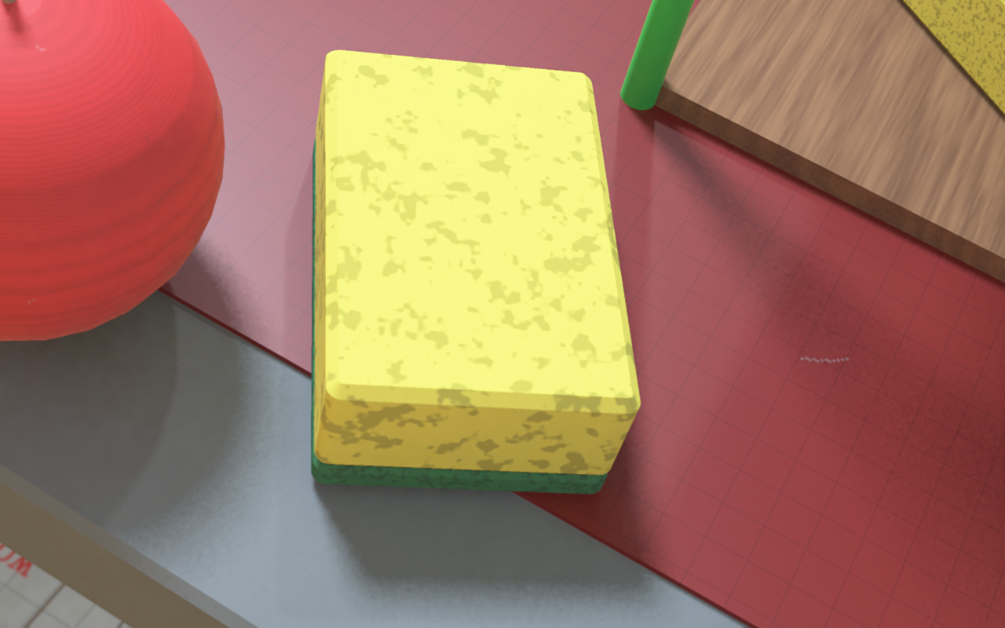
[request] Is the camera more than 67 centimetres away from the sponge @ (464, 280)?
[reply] no
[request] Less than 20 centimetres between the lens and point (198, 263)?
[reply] no
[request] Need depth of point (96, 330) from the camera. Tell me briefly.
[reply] Point (96, 330) sits about 28.8 centimetres away.
